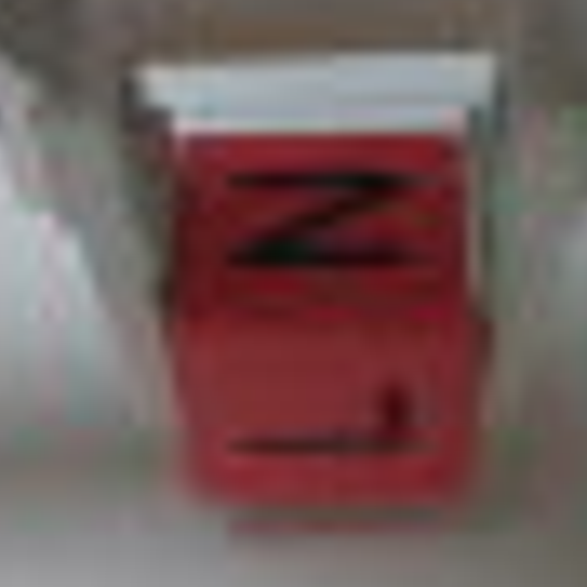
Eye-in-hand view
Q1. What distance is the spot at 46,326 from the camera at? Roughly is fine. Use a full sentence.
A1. The spot at 46,326 has a depth from the camera of 0.20 metres.

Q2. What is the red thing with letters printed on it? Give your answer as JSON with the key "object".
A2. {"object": "letter block"}

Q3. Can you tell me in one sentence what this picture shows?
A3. A blurry close-up shows a red block with black letters on its faces, sitting between two greyish gripper fingers.

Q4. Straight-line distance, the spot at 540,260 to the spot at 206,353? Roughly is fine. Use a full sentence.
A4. Taking depth into account, the spot at 540,260 and the spot at 206,353 are 0.04 metres apart.

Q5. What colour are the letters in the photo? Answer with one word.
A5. Black

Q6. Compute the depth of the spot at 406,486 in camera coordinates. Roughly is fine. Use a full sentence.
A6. The distance from the camera to the spot at 406,486 is 0.18 metres.

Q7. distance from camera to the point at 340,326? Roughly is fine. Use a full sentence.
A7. Along the camera's viewing axis, the point at 340,326 is 0.16 metres out.

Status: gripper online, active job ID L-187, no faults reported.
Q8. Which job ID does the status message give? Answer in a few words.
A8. Job ID L-187

